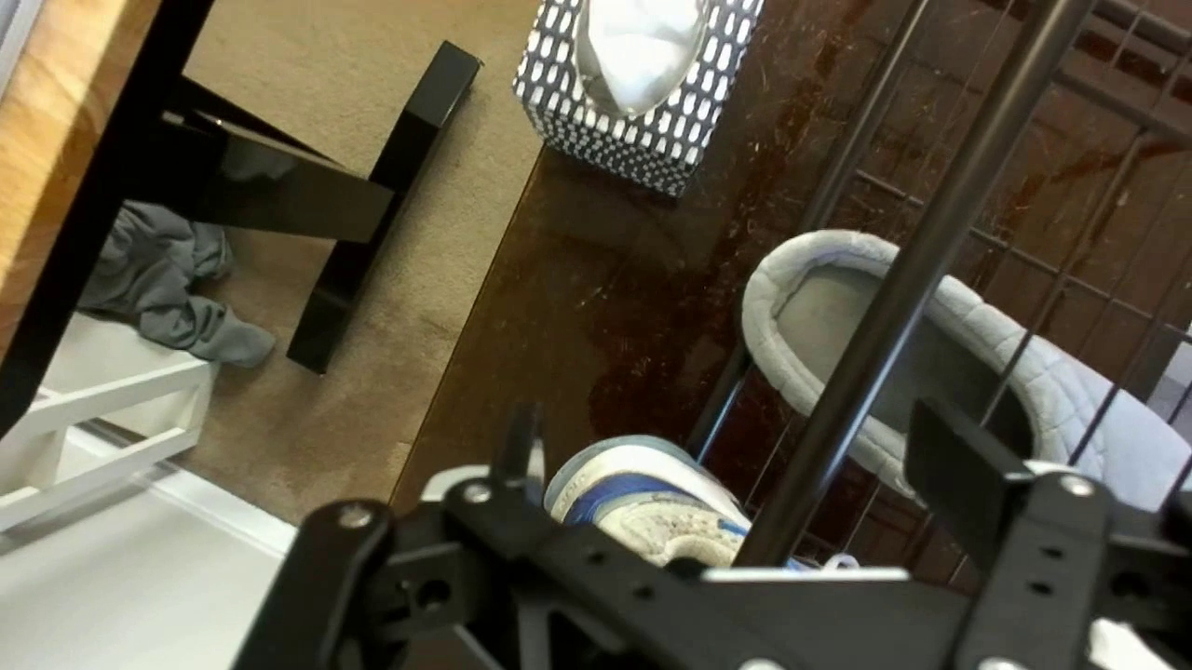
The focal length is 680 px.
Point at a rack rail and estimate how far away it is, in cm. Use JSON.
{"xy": [923, 261], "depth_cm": 19.1}
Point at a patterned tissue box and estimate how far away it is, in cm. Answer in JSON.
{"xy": [642, 139], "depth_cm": 37.5}
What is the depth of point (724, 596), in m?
0.09
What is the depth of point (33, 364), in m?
0.58
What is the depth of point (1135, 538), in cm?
11.1
